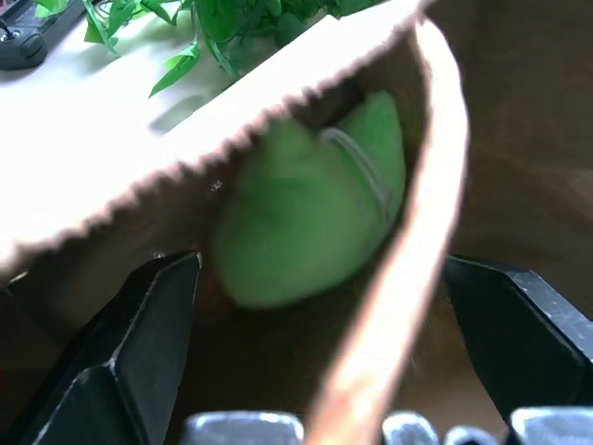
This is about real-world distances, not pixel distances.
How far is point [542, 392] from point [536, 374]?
I get 0.003 m.
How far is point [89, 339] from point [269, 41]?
I get 0.269 m.
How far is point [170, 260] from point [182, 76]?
I get 0.238 m.
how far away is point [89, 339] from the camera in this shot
I'd estimate 0.061 m.
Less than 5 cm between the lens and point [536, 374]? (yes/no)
no
